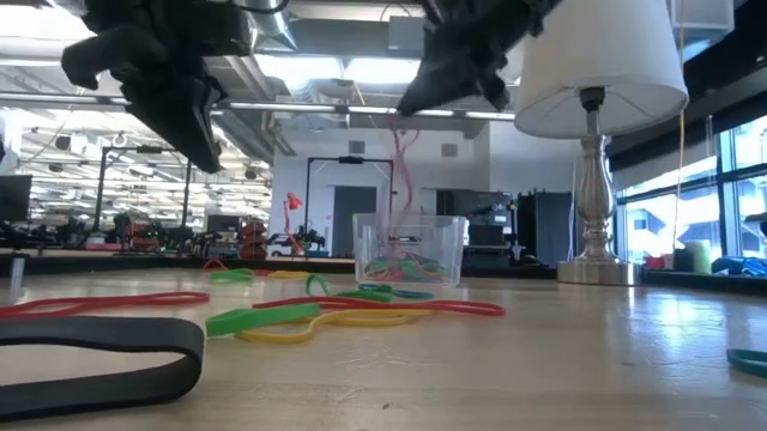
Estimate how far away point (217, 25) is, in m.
0.314
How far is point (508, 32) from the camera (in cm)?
33.3
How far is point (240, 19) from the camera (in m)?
0.323
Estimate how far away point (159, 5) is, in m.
0.307
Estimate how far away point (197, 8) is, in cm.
31.1
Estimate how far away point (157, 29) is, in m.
0.306
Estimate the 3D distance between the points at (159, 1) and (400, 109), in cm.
21.6
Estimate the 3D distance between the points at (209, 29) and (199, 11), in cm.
1.5
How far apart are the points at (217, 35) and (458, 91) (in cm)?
21.2
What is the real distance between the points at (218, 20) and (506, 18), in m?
0.235
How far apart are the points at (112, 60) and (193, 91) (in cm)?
7.2
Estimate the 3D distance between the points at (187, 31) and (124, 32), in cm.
7.3
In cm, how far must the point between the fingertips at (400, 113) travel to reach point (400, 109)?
0.5
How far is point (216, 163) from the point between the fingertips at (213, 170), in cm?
0.9
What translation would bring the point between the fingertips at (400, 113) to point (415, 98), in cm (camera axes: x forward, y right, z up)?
-1.6, 1.3, 0.9
